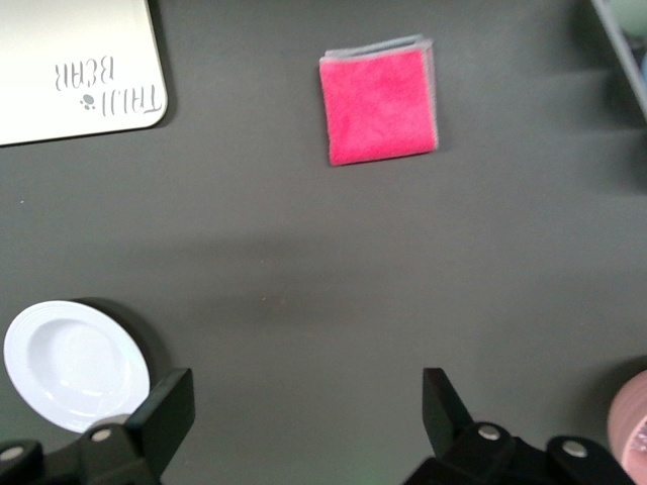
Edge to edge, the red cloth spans 123mm.
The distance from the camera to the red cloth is 430mm.
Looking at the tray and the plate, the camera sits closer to the tray.
